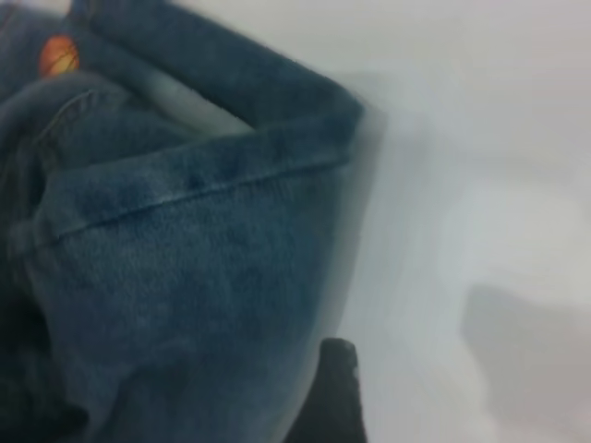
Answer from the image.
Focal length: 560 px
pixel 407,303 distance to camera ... 23.5 centimeters
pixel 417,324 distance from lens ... 23.3 centimeters
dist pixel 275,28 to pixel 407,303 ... 14.6 centimeters
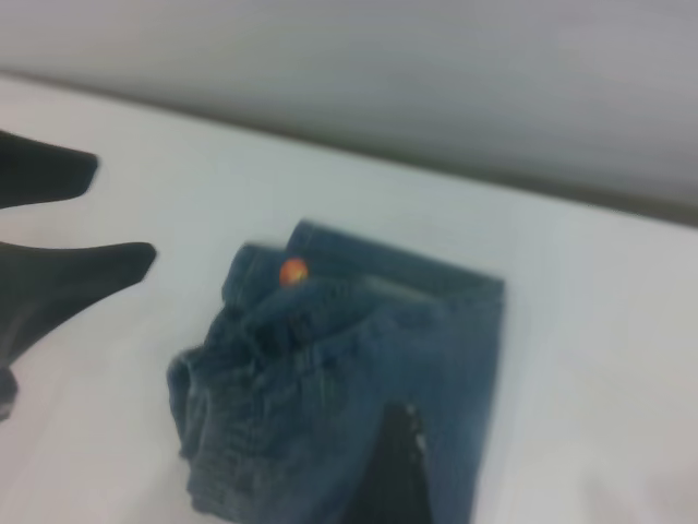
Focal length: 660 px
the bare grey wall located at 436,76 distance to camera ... 58.4 centimeters
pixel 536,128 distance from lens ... 59.7 centimeters
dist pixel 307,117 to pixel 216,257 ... 18.4 centimeters
